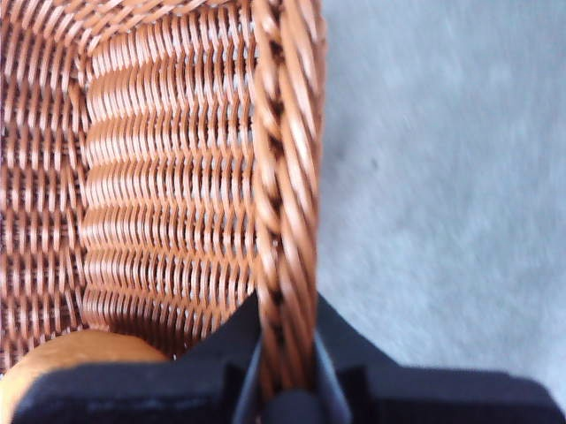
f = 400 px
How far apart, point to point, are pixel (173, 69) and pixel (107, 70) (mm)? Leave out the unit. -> 50
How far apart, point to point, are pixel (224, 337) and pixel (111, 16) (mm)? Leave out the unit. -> 192
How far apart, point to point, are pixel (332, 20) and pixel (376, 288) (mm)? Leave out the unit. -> 188
